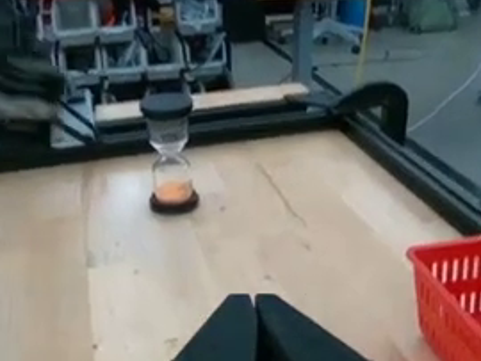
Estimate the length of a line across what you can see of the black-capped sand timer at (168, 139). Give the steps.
True size ≈ 10.9 cm
Opposite edges: (165, 92), (174, 214)
Size in the image = sqrt((174 - 165)^2 + (214 - 92)^2) = 122 px
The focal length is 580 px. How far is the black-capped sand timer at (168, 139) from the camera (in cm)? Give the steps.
Depth = focal length * true size / size in the image = 580 * 10.9 / 122 = 51.8 cm
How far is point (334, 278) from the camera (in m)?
0.428
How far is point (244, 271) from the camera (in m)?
0.443
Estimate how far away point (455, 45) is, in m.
3.744
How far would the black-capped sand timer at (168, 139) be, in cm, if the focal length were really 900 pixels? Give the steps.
Depth = focal length * true size / size in the image = 900 * 10.9 / 122 = 80.4 cm
